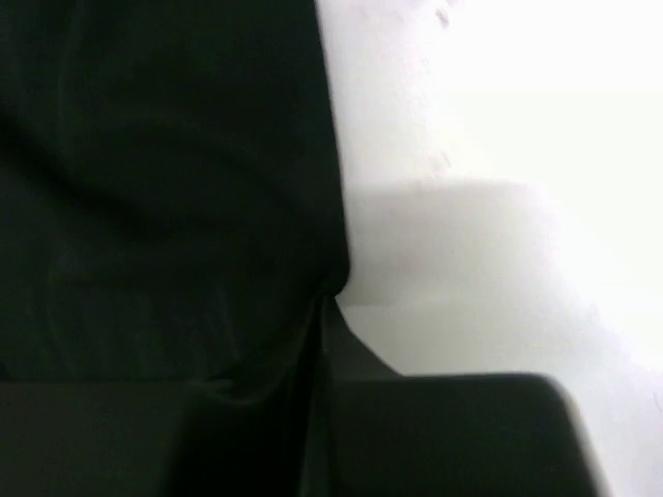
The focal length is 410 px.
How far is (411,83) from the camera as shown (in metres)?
0.123

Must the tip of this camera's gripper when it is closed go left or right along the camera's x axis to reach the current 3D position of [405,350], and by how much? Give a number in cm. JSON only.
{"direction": "right", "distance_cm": 3.1}

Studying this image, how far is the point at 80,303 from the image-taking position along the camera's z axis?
191 millimetres

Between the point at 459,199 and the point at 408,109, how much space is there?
3.2cm

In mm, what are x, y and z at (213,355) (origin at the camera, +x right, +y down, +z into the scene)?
(-50, 43, 169)

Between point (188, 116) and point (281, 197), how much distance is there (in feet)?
0.158

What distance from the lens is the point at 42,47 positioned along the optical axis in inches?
6.68

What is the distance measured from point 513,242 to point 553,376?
0.150 ft

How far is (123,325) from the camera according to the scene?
0.185 metres

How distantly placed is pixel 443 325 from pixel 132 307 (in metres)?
0.134

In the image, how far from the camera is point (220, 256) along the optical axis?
16.0cm

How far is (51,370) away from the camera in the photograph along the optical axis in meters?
0.209

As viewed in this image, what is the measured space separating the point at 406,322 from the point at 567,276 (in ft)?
0.172

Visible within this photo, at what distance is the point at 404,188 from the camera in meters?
0.132

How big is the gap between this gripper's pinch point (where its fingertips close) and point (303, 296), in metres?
0.007

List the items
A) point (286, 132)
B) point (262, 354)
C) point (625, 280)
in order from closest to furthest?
point (262, 354)
point (625, 280)
point (286, 132)

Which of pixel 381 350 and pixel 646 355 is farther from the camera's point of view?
pixel 381 350

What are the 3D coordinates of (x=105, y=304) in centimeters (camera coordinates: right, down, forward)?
(-10.5, 2.4, 18.6)

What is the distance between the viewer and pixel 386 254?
5.49 inches

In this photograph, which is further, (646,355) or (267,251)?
(267,251)

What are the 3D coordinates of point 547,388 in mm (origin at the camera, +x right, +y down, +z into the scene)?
(18, 11, 34)

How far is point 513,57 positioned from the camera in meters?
0.113

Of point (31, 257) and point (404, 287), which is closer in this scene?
point (404, 287)

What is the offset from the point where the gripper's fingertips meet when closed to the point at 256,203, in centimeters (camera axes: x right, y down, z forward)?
(-2.3, -3.7, 0.2)

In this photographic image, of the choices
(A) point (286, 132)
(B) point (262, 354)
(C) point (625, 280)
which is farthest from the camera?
(A) point (286, 132)

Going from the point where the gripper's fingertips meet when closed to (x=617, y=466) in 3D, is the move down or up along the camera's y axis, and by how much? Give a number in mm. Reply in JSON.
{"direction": "down", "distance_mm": 50}

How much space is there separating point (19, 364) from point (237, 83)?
195 mm
